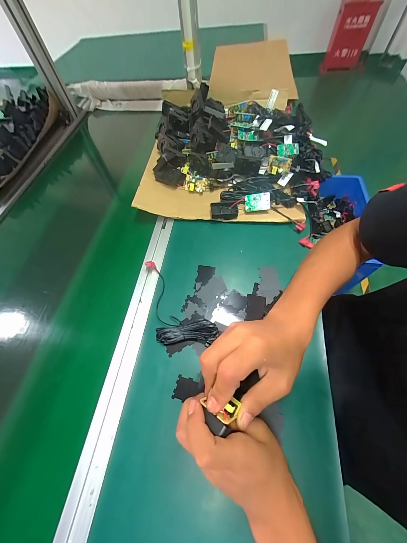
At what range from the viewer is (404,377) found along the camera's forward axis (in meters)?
0.29

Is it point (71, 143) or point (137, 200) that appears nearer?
point (137, 200)

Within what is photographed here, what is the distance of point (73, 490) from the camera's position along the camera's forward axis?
10.92 inches

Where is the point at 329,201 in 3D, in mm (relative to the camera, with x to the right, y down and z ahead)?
(696, -387, 1174)

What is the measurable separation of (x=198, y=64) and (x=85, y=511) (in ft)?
2.93

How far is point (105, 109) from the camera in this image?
78.0 cm

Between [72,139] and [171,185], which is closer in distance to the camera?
[171,185]

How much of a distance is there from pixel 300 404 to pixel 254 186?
43.4 centimetres

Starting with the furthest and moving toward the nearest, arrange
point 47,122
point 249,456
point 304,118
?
point 47,122
point 304,118
point 249,456

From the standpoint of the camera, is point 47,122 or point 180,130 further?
point 47,122

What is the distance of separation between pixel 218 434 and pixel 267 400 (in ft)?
0.20

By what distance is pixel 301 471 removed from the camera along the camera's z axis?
0.27m

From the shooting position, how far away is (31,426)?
0.79 metres

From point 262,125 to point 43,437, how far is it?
49.37 inches

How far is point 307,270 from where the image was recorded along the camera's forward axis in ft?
1.14

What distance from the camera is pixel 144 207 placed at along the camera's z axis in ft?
1.52

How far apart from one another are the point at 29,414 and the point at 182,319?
884 mm

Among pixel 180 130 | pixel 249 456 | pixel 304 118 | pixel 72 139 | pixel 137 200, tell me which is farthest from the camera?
pixel 72 139

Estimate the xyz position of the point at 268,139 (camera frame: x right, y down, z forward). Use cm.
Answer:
(16.2, -32.8, 53.1)

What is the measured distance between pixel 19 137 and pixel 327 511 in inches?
38.66

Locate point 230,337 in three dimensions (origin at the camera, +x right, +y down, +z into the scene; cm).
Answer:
(2.9, 7.2, 23.1)

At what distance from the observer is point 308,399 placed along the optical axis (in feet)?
1.02

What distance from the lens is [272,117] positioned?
1.715 ft
